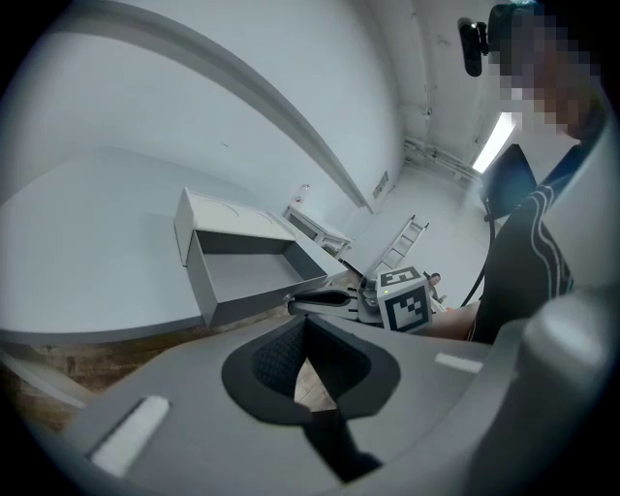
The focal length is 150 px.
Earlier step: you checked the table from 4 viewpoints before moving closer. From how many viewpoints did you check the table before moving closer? I checked the table from 4 viewpoints.
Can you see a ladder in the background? Yes, against the far wall
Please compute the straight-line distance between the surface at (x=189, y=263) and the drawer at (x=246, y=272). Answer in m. 0.10
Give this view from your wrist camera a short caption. Grippers beside a box on a table
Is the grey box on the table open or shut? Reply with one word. Open
